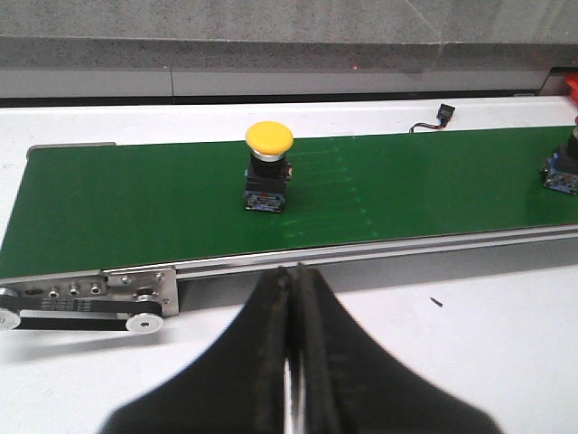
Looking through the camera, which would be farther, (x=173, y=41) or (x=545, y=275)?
(x=173, y=41)

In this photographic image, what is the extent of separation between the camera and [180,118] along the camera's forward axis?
1.941ft

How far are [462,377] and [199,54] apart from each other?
0.463m

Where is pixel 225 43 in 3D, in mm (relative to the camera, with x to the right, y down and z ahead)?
(-81, -194, 562)

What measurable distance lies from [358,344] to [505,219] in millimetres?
381

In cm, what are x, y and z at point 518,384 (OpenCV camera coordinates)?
(19.1, 15.6, 37.1)

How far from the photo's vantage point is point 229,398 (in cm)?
6.2

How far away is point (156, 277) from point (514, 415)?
0.301 meters

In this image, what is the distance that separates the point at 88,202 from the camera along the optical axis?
1.244ft

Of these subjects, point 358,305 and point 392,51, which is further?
point 392,51

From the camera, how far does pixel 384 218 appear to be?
400 mm

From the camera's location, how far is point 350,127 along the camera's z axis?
61.6cm

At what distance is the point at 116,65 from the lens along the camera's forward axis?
0.557m

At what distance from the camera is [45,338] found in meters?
0.361

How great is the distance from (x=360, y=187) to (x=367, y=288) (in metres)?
0.098

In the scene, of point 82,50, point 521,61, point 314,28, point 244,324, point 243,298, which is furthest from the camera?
point 521,61

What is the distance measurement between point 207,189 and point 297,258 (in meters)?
0.106

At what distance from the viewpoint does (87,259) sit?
1.107 ft

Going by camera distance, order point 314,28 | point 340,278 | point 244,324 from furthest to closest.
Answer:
point 314,28 → point 340,278 → point 244,324

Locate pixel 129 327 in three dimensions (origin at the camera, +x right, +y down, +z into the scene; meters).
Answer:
(-0.123, 0.100, 0.342)

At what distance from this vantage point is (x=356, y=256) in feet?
1.268

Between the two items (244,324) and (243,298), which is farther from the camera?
(243,298)
